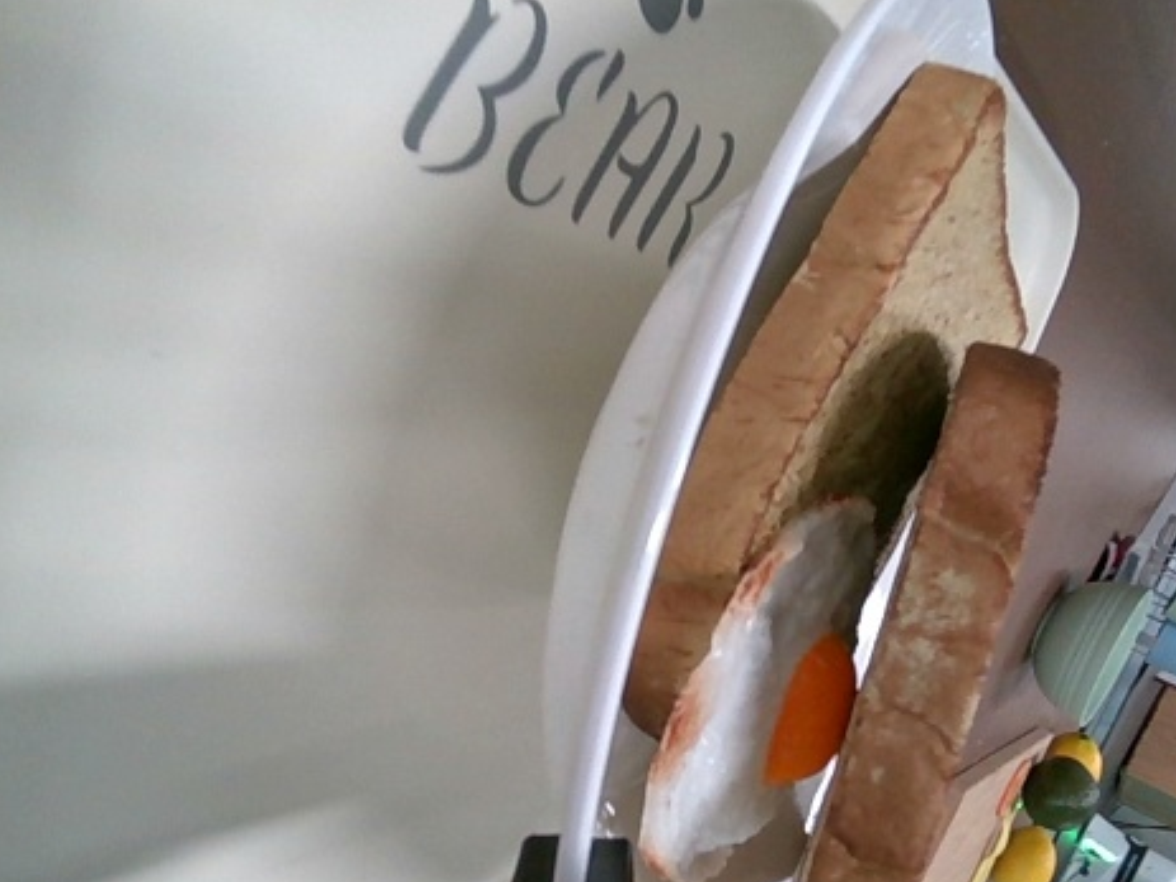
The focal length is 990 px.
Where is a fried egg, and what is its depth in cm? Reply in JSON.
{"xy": [763, 712], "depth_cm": 19.0}
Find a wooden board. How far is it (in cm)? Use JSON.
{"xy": [976, 789], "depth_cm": 76.3}
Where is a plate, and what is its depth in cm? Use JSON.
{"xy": [745, 257], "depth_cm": 13.0}
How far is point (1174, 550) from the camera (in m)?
1.036
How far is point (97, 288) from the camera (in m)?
0.130
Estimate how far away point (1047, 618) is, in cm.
77.2
